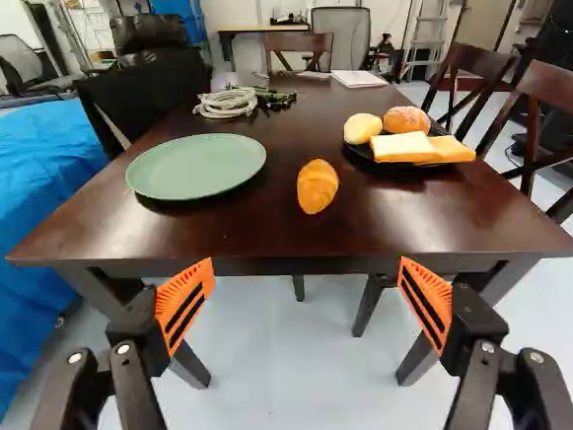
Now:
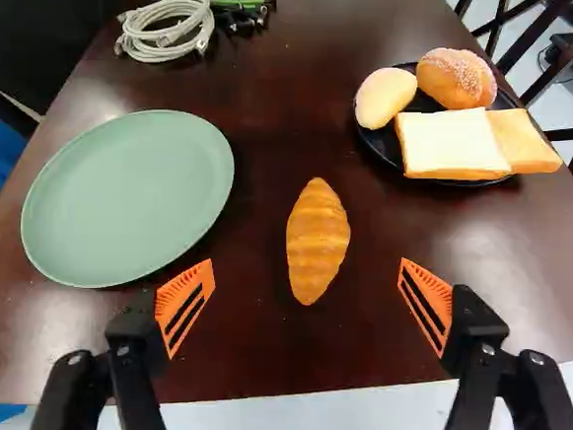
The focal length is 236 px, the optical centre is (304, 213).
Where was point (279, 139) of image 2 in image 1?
[295, 150]
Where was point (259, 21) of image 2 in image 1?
[285, 102]
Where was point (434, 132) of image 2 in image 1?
[392, 141]
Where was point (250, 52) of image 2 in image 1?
[278, 116]
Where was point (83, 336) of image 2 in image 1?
[157, 226]
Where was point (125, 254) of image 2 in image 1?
[192, 190]
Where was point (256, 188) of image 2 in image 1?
[279, 169]
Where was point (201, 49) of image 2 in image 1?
[248, 113]
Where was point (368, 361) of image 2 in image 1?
[349, 243]
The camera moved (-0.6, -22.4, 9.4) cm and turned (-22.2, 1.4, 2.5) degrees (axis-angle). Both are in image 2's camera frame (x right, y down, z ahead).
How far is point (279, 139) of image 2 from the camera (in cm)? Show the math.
Match in image 1: (295, 150)
Lens distortion: small
Without the rotation = (295, 150) rotated by (22.2, -1.4, -2.5) degrees = (281, 35)
Parallax in y = 35 - 139 = -104 px
Pixels from centre = 35 - 213 = -178 px
Depth = (focal length * move down - pixels from centre * move ahead) / parallax = (236 * (-22.4) - (-178) * 9.4) / (-104) = (-5286.4 - (-1673.2)) / (-104) = -3613.2 / (-104) = 34.7 cm
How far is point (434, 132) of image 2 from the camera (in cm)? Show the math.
Match in image 1: (392, 141)
Lens distortion: small
Without the rotation = (392, 141) rotated by (22.2, -1.4, -2.5) degrees = (399, 17)
Parallax in y = 17 - 132 = -115 px
Pixels from centre = 17 - 213 = -196 px
Depth = (focal length * move down - pixels from centre * move ahead) / parallax = (236 * (-22.4) - (-196) * 9.4) / (-115) = (-5286.4 - (-1842.4)) / (-115) = -3444 / (-115) = 29.9 cm
